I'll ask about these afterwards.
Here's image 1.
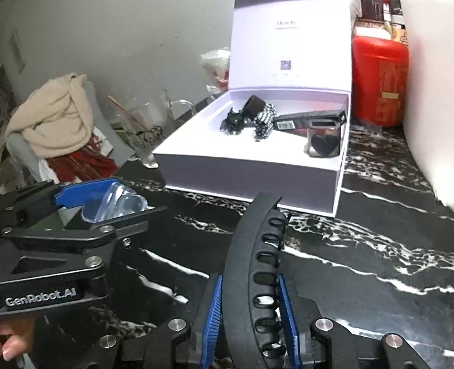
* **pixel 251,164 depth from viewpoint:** 22.8 cm
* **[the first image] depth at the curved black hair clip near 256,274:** 11.0 cm
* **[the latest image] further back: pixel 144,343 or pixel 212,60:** pixel 212,60
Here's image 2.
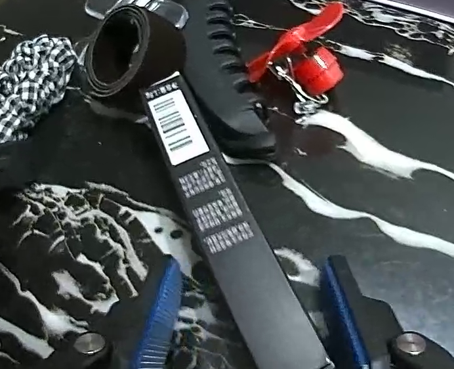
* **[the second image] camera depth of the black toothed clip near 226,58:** 17.1 cm
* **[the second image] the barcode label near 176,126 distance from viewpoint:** 13.8 cm
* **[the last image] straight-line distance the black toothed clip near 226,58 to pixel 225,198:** 7.8 cm
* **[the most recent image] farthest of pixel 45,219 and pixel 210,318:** pixel 45,219
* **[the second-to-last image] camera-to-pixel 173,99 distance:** 83.6 cm
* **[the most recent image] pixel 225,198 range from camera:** 12.0 cm
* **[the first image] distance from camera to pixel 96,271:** 7.4 cm
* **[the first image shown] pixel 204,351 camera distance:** 6.2 cm
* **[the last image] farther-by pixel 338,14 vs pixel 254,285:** 3.5 cm
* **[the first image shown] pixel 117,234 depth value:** 10.8 cm
